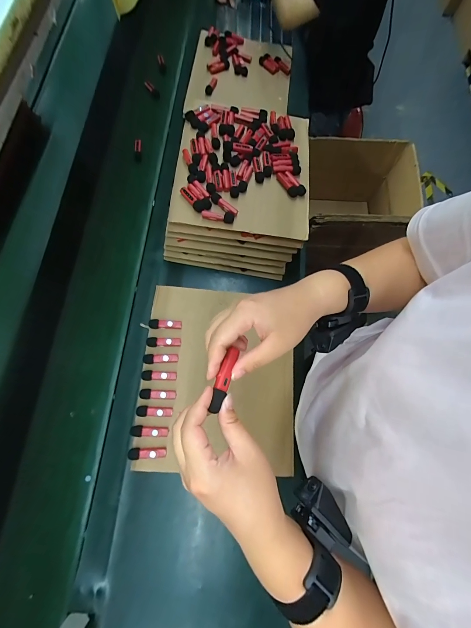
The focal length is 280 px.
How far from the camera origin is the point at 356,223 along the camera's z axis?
81.5 cm

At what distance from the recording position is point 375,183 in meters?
1.091

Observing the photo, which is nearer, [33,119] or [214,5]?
[33,119]

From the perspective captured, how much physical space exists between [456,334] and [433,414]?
0.204ft

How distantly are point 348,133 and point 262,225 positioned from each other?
103.0 centimetres

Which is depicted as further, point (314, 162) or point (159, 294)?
point (314, 162)

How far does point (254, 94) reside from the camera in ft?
2.796

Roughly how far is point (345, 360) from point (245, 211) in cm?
36.6

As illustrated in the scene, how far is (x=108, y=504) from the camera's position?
0.521 m

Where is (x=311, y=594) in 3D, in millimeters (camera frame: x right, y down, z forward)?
(62, 230, 229)

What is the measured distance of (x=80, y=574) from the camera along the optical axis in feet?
1.631

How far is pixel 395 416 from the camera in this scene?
8.96 inches

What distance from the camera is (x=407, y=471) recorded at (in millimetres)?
204

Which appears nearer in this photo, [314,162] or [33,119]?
[33,119]

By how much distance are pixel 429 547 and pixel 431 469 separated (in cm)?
4.4

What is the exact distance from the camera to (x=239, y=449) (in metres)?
0.241

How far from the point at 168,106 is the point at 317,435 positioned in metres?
0.948

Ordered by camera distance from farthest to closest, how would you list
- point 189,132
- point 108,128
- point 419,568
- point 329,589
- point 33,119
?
1. point 108,128
2. point 33,119
3. point 189,132
4. point 329,589
5. point 419,568

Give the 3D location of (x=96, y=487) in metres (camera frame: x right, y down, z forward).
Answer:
(-0.263, 0.329, 0.531)

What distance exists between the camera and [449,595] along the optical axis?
161 mm

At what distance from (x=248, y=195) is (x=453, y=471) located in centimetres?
56.6

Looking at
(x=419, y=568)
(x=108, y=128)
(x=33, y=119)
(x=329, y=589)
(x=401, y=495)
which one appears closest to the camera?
(x=419, y=568)

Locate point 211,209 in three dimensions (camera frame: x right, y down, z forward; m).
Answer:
(-0.052, -0.221, 0.581)
